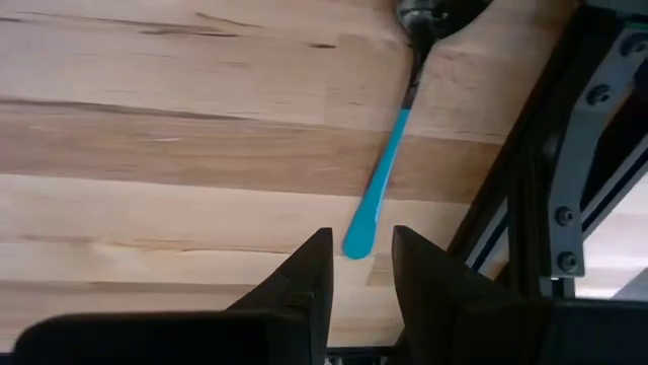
Could you tell me how far apart the spot at pixel (335, 224) and the spot at pixel (113, 126) really are (inches)? A rough figure will do. Format: JSON
Answer: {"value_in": 5}
Could you tell me how far apart the spot at pixel (343, 62) and the spot at pixel (136, 295) really are (inches)? A rough figure will do. Format: JSON
Answer: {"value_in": 9}
Could you tell me how far apart the spot at pixel (81, 85) and the spot at pixel (502, 113) really are (inches)? A rough figure will do. Format: JSON
Answer: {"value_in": 8}
Range to the spot at pixel (502, 113) (inches)? A rough figure will do. Format: JSON
Answer: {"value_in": 7}
Looking at this photo, what's the depth of the spot at pixel (81, 85) (inches)? A rough figure will do. Format: JSON
Answer: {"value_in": 6}
Can you tell how far the spot at pixel (113, 126) is from the camera (inches)? A rough figure will do. Format: JSON
Answer: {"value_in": 6}
